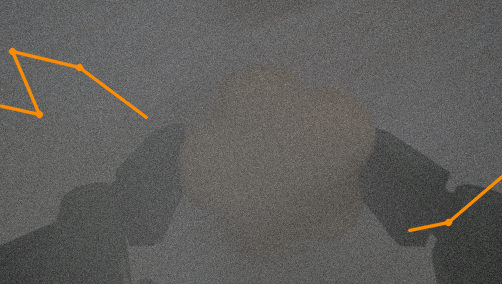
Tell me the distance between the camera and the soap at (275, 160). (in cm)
7.7 centimetres
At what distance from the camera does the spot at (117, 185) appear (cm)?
6.9 centimetres
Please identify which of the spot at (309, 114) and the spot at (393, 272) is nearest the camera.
the spot at (309, 114)
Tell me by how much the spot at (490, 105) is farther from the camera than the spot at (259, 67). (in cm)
6.5 centimetres
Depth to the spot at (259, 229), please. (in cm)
8.3 centimetres
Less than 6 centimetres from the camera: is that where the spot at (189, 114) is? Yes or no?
no
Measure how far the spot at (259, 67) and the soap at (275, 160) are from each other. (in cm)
2.9 centimetres
